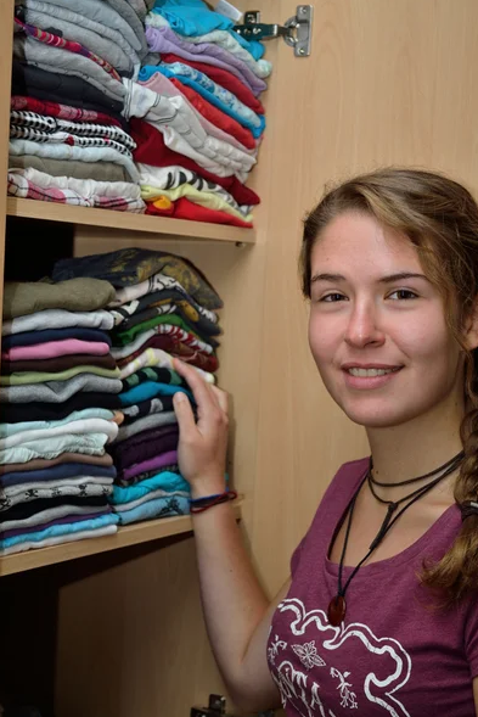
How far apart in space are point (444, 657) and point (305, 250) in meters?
0.58

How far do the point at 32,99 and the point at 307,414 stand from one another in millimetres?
696

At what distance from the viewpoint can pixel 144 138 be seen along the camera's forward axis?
1418 mm

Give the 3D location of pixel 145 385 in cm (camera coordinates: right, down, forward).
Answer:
(-15, 4, 148)

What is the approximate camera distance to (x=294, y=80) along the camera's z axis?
5.20 ft

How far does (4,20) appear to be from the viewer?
1109 millimetres

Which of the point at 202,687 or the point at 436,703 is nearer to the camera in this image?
the point at 436,703

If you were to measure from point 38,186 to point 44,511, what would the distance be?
1.46ft

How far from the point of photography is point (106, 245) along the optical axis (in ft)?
5.75

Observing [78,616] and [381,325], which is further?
[78,616]

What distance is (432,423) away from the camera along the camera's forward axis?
1206 mm

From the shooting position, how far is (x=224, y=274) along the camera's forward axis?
1681 mm

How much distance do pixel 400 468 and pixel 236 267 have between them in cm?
57

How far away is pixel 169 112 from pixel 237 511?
697mm

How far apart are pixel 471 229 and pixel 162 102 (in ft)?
1.66

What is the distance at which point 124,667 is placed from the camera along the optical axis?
1.81 m

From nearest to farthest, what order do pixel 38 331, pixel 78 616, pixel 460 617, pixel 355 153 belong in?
pixel 460 617 < pixel 38 331 < pixel 355 153 < pixel 78 616

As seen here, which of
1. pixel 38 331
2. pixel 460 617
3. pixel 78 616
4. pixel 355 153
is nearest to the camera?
pixel 460 617

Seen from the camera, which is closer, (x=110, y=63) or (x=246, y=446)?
(x=110, y=63)

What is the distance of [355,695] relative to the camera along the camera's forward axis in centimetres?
112

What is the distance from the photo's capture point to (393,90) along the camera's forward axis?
58.0 inches

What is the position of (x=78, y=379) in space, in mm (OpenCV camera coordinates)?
(-230, 30, 1320)

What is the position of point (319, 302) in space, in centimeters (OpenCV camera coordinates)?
(11, -8, 125)
